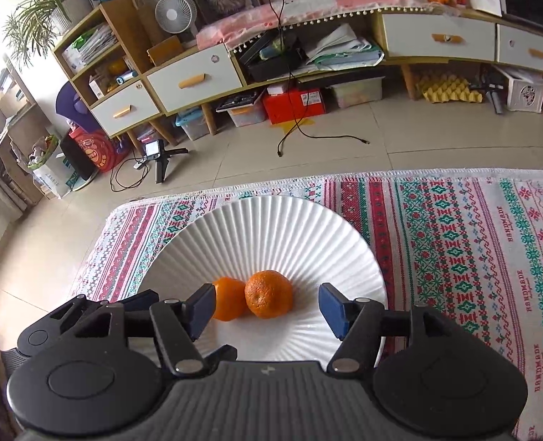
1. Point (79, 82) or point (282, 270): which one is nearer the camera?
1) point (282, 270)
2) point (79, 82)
1
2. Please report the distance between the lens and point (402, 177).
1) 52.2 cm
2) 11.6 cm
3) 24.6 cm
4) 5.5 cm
3
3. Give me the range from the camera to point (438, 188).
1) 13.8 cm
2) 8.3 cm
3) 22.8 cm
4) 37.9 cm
3
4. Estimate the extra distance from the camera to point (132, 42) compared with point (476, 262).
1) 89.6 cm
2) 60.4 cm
2
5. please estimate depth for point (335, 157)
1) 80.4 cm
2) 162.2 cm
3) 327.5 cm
1
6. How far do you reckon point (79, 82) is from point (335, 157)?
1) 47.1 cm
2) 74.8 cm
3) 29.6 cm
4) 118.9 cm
4
